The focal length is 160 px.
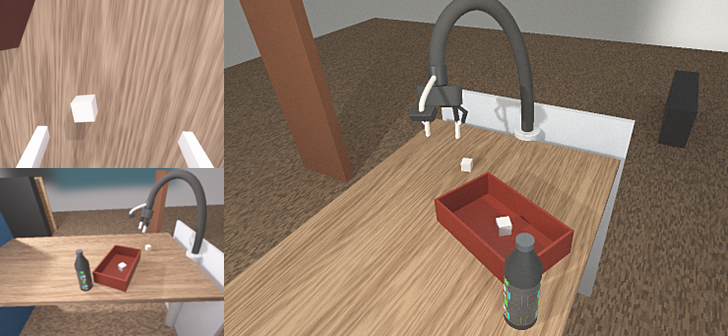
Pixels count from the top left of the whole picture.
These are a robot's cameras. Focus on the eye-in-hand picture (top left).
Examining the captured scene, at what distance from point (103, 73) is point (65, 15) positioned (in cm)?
9.2

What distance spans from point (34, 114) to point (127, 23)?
205 millimetres

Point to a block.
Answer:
(84,108)

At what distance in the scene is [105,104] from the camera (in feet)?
0.817

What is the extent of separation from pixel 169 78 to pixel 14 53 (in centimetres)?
22.6

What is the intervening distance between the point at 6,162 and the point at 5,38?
0.254 metres

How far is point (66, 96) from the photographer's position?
25.0 cm

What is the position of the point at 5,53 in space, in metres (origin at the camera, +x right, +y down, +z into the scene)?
(-0.160, -0.046, 0.236)

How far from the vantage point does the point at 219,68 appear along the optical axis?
0.716 ft

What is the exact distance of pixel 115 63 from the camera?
0.227 meters

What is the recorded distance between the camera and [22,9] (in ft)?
0.637

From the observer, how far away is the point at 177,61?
0.720 feet

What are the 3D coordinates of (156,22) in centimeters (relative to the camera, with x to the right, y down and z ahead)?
(5.4, -7.7, 20.6)

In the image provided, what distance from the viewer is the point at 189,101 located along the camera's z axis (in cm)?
23.6

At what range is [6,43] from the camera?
0.200 meters
